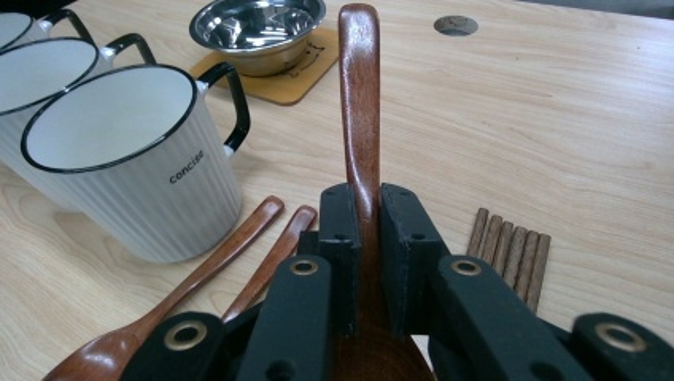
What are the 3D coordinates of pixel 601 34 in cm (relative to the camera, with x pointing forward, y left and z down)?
(36.2, -28.2, -16.7)

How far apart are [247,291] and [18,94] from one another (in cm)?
21.3

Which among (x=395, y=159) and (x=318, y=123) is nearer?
(x=395, y=159)

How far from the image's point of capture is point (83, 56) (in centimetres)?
23.7

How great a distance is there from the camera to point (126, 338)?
7.33 inches

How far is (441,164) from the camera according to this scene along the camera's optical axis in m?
0.267

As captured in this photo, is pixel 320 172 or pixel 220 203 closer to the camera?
pixel 220 203

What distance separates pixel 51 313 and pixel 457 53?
405 mm

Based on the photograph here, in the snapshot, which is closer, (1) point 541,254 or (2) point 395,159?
(1) point 541,254

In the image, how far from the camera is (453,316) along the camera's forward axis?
63mm

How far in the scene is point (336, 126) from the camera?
30.3 centimetres

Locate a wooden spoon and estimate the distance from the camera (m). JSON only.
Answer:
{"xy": [360, 102], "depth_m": 0.105}

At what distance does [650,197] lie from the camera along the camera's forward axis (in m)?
0.234

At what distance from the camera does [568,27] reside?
1.232ft

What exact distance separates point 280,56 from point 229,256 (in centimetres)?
19.8

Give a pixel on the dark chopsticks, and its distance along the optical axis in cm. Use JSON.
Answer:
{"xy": [512, 251], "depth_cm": 21.0}

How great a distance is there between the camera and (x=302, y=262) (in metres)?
0.073

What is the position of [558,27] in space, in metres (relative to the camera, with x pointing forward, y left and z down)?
(0.377, -0.247, -0.181)

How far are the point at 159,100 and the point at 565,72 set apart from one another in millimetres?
353
